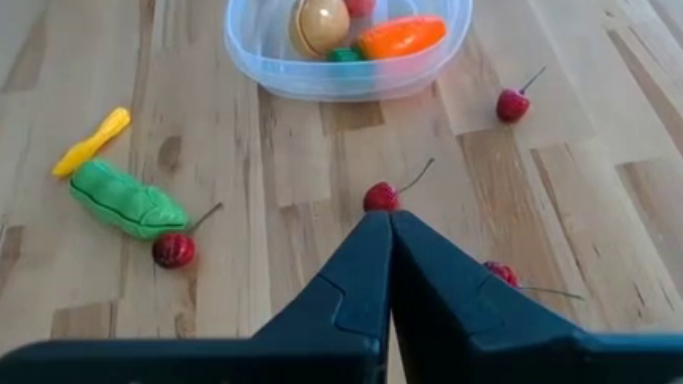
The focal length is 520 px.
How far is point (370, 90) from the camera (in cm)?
35.3
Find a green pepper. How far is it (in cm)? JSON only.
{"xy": [130, 204], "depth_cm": 31.5}
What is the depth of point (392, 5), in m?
0.42
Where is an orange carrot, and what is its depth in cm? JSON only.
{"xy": [403, 37], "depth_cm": 35.9}
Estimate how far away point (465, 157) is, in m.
0.34
